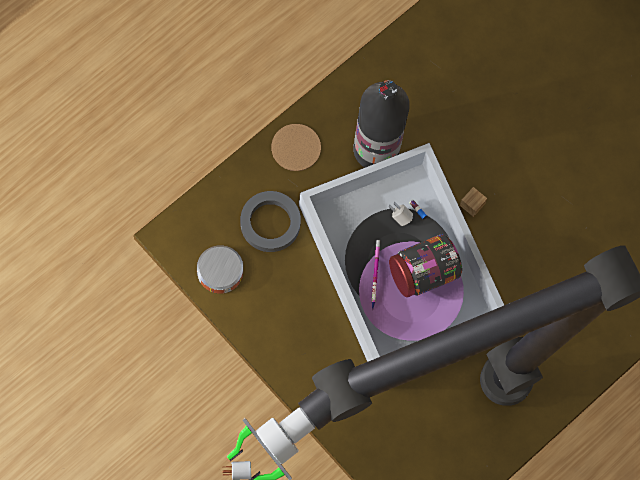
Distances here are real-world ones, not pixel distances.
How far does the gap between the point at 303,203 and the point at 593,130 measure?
0.59 metres

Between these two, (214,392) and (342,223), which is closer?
(342,223)

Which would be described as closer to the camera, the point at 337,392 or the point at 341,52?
the point at 337,392

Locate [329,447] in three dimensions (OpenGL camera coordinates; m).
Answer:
(0.017, -0.375, -3.358)

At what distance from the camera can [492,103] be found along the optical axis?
11.698 feet

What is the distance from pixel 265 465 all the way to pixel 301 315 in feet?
2.15

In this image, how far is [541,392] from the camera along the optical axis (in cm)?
340.2

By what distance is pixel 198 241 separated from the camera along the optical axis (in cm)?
346.3

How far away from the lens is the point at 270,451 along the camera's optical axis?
3013 millimetres

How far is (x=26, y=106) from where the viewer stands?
13.784ft

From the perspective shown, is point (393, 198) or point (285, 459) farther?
point (393, 198)

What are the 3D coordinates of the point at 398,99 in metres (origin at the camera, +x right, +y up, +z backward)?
(0.138, 0.247, -3.266)

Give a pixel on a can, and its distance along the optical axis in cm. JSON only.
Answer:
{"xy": [220, 269], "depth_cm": 341.2}

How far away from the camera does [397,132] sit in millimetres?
3340

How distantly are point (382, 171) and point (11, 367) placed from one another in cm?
104.8

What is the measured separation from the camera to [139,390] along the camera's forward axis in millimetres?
4019

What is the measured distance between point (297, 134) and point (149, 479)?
894mm

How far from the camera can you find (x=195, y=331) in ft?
13.33
